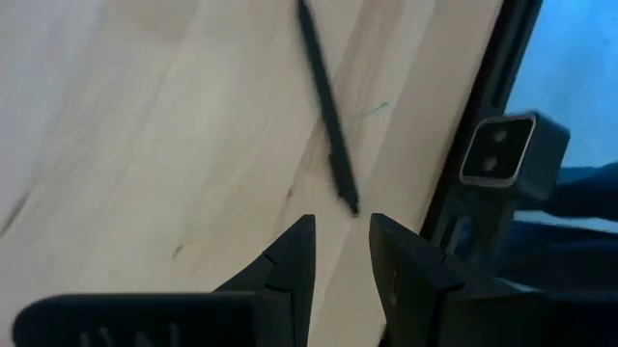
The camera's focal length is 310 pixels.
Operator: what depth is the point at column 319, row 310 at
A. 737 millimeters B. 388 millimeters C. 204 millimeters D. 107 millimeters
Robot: C
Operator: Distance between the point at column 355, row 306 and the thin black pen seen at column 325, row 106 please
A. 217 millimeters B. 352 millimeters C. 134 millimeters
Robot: C
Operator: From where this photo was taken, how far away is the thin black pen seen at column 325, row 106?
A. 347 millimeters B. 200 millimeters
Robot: B
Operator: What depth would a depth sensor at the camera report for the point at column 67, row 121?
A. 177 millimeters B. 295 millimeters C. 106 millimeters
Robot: A
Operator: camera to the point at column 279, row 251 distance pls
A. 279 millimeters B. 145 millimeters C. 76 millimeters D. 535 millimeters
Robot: C
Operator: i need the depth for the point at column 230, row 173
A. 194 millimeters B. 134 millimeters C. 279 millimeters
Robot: A
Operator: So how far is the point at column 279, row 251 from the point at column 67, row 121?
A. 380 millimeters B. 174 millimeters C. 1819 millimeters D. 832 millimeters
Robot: B
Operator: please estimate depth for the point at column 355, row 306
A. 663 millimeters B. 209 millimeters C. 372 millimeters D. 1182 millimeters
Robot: B
